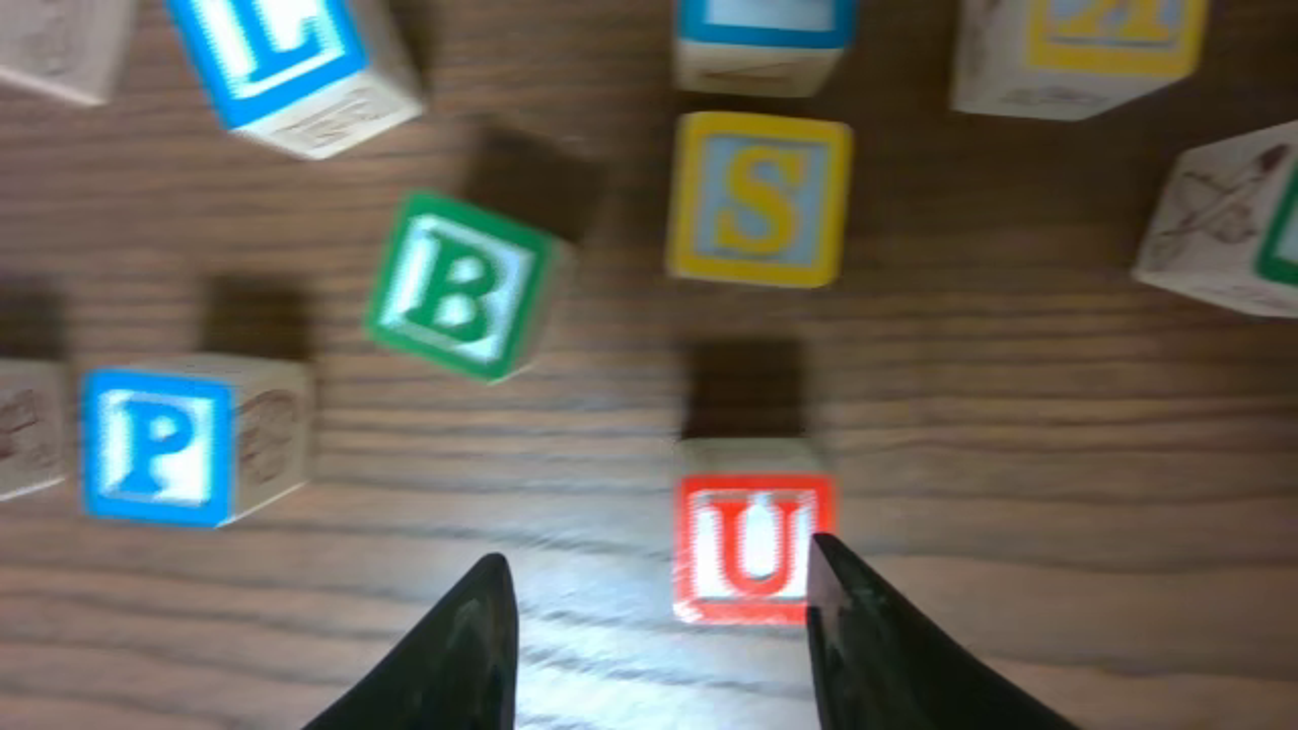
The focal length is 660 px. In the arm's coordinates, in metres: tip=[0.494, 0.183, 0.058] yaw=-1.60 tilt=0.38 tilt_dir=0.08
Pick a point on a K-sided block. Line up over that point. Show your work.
K-sided block: at (1057, 57)
Where the gripper would land: (654, 494)
Error right in the picture ≈ 0.072 m
Error up in the picture ≈ 0.088 m
Picture right, in the arm's axes = (cos(yaw), sin(yaw)) = (cos(-1.60), sin(-1.60)) = (-0.029, -1.000)
Picture up, in the arm's axes = (-sin(yaw), cos(yaw)) = (1.000, -0.029)
Move = error right * picture right + error up * picture up = 0.072 * (-0.029, -1.000) + 0.088 * (1.000, -0.029) = (0.086, -0.075) m
Target = tip + move = (0.494, 0.183) + (0.086, -0.075) = (0.580, 0.108) m
Length of the move = sqrt(0.086^2 + (-0.075)^2) = 0.114 m
Lined up to begin with (within 0.02 m)? 0.114 >= 0.02, so no
